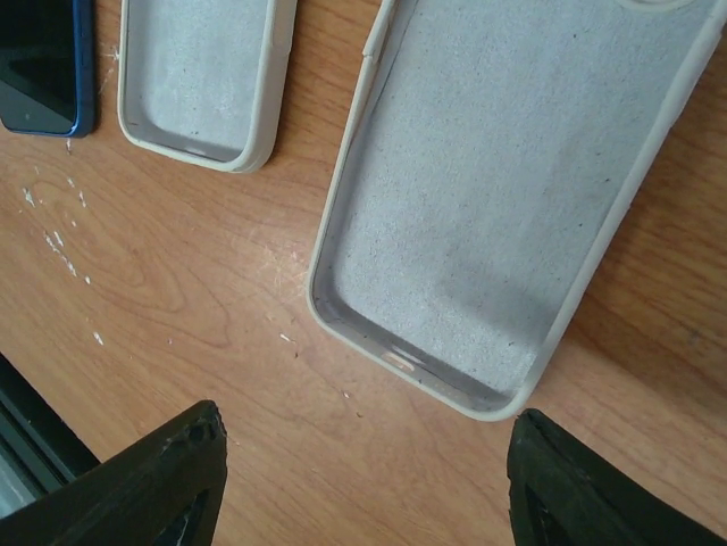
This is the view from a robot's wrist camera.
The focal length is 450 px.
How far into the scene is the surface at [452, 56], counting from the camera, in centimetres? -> 12.0 centimetres from the camera.
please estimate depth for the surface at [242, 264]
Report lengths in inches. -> The depth is 6.8 inches.
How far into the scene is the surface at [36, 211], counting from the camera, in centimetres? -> The depth is 24.6 centimetres.
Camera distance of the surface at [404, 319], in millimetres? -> Maybe 141 millimetres.
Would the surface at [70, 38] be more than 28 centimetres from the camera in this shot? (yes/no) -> no
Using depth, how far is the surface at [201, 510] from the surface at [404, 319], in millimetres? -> Around 79 millimetres.
